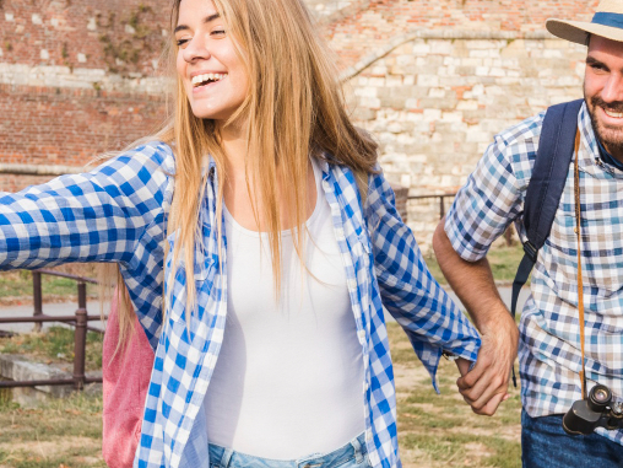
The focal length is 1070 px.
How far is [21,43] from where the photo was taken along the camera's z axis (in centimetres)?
2064

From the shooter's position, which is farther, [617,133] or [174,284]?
[617,133]

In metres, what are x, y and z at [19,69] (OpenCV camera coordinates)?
(-5.62, -3.16, 20.58)

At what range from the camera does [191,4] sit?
7.53ft

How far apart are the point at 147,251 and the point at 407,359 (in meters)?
7.47

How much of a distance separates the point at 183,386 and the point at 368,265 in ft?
1.65

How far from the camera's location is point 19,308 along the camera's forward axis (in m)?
12.9

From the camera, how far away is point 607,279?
2.76 m

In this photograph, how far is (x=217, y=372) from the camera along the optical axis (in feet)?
7.35

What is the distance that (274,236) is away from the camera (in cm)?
226

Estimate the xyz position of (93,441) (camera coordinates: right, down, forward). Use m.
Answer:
(-1.36, 1.29, 6.70)

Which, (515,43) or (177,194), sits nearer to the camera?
(177,194)

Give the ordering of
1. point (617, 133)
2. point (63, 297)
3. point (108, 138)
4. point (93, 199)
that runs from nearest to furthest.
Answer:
point (93, 199)
point (617, 133)
point (63, 297)
point (108, 138)

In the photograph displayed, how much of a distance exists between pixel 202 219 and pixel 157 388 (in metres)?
0.36

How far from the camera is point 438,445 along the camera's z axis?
21.5 feet

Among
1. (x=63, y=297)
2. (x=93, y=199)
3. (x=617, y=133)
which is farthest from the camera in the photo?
(x=63, y=297)

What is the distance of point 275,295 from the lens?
2233 millimetres

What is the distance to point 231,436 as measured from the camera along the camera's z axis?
2244 mm

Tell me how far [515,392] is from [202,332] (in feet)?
22.3

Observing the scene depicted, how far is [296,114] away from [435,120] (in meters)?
19.9

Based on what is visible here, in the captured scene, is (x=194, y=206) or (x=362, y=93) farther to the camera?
(x=362, y=93)

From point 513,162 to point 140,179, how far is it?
1074 millimetres

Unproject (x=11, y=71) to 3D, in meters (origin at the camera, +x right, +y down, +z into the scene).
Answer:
(-5.74, -3.10, 20.49)
